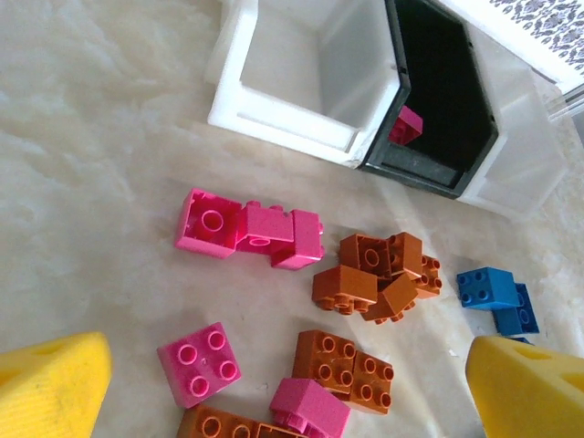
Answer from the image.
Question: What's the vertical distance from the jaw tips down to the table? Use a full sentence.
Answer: The fingertips are 12.3 centimeters off the table.

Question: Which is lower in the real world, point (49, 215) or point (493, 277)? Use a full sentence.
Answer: The one that's lower is point (49, 215).

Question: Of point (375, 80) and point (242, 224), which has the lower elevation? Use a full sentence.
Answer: Of point (375, 80) and point (242, 224), point (242, 224) is lower.

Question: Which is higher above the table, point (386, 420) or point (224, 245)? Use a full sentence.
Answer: The one that's higher is point (224, 245).

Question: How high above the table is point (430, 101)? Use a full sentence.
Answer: Measured up from the table, point (430, 101) is at 2.9 centimeters.

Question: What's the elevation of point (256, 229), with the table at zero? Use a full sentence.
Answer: Point (256, 229) is 3.1 centimeters above the table.

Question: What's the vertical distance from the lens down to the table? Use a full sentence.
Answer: The camera is 20.9 centimeters above the table.

